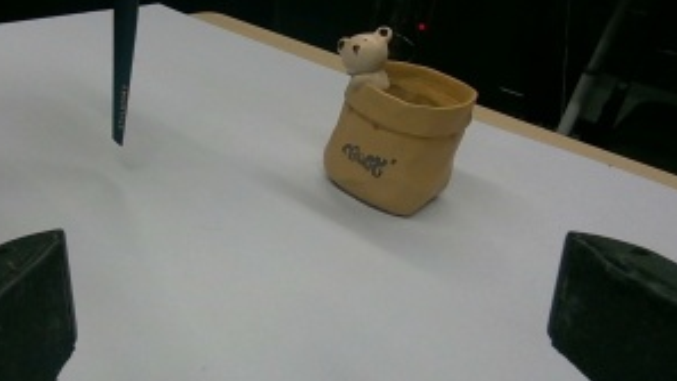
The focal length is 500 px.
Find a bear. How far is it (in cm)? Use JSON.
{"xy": [363, 49], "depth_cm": 28.8}
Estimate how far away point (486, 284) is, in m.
0.274
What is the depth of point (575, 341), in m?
0.084
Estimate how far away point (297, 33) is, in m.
1.676
